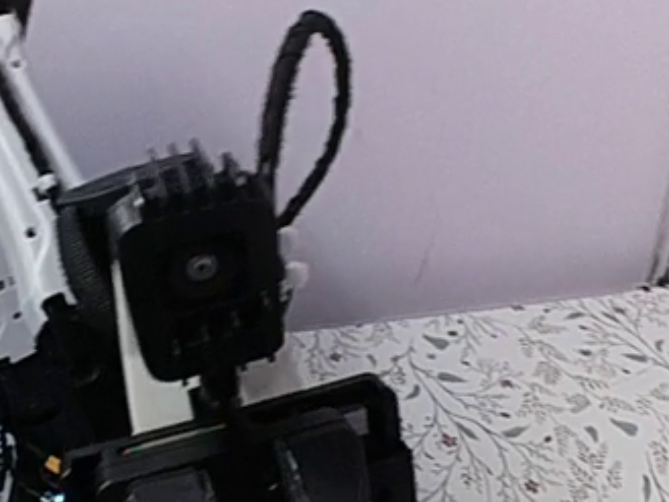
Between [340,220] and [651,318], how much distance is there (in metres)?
0.401

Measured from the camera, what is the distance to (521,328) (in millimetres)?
773

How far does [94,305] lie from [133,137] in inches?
18.01

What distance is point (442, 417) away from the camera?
25.50 inches

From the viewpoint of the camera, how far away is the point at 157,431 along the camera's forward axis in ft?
0.617

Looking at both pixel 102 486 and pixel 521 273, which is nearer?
pixel 102 486

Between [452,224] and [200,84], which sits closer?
[200,84]

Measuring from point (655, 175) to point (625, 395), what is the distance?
318mm

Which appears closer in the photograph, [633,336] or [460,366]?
[460,366]

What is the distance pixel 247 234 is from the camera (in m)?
0.147

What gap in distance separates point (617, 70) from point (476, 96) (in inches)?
7.20

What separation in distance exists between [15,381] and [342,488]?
1.347 ft

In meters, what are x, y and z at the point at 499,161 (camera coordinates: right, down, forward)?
(0.191, -0.104, 0.785)

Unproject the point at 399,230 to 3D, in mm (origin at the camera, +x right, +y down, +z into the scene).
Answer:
(75, -24, 804)

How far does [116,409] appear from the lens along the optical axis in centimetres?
28.9

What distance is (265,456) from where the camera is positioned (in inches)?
6.90

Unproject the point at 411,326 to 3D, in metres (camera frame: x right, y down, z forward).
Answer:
(0.087, 0.084, 0.775)

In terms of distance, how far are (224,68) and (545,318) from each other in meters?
0.458

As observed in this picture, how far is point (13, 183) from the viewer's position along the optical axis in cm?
30.9

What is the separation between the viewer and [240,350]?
0.164 metres

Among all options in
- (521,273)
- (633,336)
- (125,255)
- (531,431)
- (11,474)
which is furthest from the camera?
(521,273)

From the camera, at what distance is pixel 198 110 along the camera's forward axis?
0.687 meters

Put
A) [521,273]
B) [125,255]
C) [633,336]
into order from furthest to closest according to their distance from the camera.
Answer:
[521,273], [633,336], [125,255]
